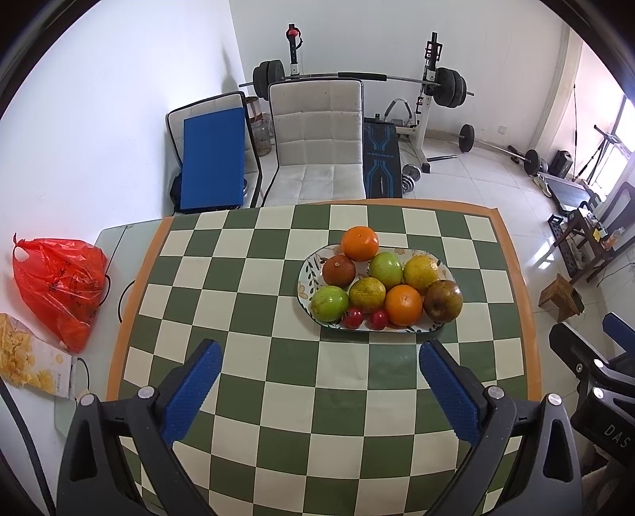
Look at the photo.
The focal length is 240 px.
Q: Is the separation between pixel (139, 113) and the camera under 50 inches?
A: yes
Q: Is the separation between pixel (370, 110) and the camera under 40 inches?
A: no
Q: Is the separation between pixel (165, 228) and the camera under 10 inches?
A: no
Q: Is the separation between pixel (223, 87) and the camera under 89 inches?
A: yes
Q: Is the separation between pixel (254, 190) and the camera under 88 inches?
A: yes
